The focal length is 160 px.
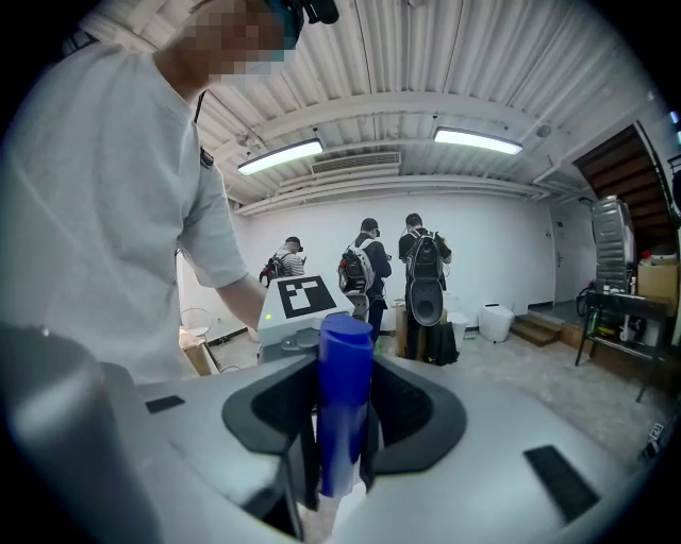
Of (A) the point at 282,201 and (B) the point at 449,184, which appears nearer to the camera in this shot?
(B) the point at 449,184

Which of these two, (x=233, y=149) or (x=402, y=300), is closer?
(x=233, y=149)

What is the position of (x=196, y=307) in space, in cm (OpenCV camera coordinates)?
(-247.3, 50.7, 211.2)

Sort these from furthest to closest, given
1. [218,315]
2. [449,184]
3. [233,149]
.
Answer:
[218,315] > [449,184] > [233,149]

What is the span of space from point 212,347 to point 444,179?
187.80 inches

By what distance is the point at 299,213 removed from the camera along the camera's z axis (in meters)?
3.037

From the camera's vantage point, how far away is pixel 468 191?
2.228 metres

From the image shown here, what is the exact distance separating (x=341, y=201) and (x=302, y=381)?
3.115 m

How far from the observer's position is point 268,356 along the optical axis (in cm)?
13.0

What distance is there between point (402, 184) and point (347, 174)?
0.887 meters

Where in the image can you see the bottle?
[342, 404]

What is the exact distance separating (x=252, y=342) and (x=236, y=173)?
2.980m

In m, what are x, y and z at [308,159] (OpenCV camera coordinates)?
(-0.555, -1.828, 2.137)

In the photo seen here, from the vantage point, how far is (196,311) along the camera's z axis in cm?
209.6

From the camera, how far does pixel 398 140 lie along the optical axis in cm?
153.4

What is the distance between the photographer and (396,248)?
2.683m

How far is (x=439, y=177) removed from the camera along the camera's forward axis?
2055 mm

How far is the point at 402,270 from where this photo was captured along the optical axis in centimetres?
266.8
